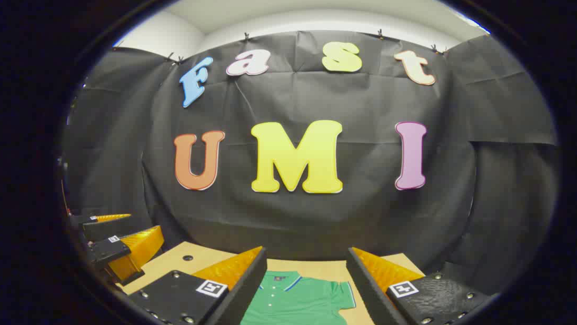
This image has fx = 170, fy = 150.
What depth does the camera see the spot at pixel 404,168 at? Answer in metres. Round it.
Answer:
0.55 metres
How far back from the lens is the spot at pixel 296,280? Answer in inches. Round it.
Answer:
18 inches
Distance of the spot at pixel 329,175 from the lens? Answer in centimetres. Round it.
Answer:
61 centimetres
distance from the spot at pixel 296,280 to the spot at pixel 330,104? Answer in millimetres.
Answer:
792 millimetres
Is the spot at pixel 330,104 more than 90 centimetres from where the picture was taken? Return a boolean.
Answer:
false
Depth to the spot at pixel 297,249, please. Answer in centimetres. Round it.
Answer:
62 centimetres
